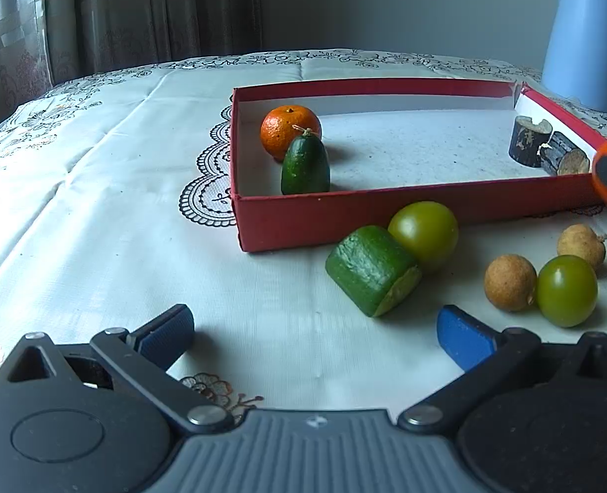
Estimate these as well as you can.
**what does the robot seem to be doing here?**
it seems to be picking up fruit and vegetable pieces and sorting them into a shallow box.

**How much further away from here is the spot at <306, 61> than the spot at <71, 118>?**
123 millimeters

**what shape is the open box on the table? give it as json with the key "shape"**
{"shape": "rectangular"}

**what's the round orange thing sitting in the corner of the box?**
it looks like a small orange citrus fruit, such as a mandarin.

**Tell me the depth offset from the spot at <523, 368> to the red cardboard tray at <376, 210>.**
102 millimeters

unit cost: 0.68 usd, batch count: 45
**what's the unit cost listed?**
the unit cost is 0.68 usd.

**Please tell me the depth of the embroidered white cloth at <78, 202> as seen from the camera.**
231 millimeters

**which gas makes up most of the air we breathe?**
nitrogen

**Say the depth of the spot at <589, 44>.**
373 millimeters

